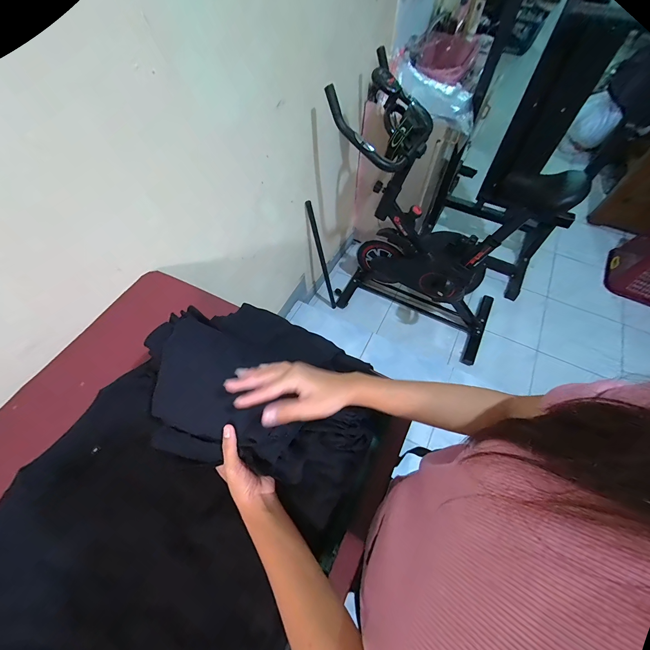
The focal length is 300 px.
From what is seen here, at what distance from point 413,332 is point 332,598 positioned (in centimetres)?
143.2

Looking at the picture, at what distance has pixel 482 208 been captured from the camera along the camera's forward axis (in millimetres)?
1752

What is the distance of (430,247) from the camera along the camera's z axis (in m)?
1.355

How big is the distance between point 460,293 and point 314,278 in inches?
28.33

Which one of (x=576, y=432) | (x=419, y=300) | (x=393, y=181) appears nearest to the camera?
(x=576, y=432)

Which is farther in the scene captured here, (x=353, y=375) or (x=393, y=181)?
(x=393, y=181)

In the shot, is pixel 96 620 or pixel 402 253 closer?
pixel 96 620

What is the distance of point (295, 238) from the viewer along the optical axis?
1.237m

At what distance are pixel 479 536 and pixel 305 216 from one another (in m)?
1.205

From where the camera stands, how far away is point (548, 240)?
182.1cm

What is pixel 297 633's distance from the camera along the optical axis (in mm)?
280

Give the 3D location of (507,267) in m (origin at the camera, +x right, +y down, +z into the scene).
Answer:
(1.137, -0.359, 1.865)

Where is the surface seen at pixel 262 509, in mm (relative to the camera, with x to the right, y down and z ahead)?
(-74, 217, 354)

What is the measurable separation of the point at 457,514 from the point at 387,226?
1.317 metres

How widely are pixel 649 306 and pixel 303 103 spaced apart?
232.9cm

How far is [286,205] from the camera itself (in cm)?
111.4

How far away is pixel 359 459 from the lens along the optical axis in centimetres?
43.1

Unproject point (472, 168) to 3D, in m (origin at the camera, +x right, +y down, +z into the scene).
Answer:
(1.108, -1.176, 2.253)

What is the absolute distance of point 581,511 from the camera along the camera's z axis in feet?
0.558

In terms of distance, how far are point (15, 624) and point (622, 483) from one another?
1.925ft

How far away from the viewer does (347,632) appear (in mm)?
281

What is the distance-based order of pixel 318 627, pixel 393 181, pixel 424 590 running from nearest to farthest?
pixel 424 590, pixel 318 627, pixel 393 181

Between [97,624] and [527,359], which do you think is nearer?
[97,624]
